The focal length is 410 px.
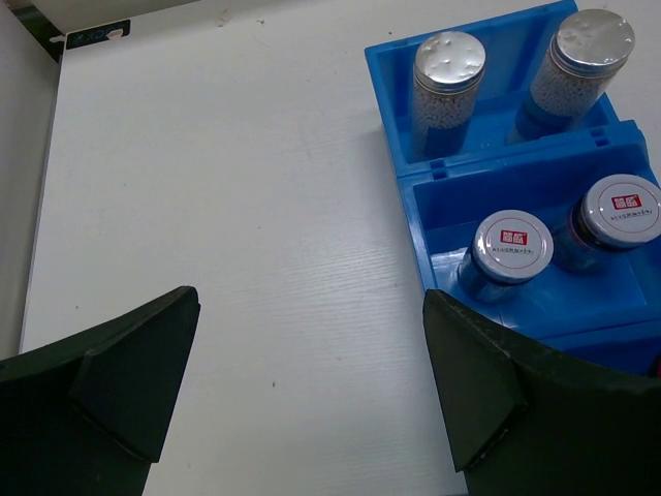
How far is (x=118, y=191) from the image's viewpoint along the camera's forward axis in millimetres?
532

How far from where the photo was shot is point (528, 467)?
0.241ft

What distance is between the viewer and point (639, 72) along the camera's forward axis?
1.542ft

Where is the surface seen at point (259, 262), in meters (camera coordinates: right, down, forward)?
(-0.073, 0.013, 0.468)

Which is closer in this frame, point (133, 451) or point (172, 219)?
point (133, 451)

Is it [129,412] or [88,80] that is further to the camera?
[88,80]

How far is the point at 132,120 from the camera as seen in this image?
566 millimetres

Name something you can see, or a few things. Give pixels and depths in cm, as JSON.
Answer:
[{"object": "white table", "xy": [207, 207], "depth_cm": 50.3}]

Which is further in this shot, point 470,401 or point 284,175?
point 284,175

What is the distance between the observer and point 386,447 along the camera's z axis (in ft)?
1.273

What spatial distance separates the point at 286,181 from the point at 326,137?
76mm

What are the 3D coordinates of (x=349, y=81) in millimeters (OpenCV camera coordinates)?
(35, -224, 530)

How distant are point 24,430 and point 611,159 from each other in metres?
0.431

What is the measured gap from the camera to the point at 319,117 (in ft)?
1.703

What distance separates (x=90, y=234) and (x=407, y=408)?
1.439 ft

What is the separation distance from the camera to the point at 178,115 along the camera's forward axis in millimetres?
556

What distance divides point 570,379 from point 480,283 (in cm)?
31.9

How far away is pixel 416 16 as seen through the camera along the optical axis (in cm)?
54.7
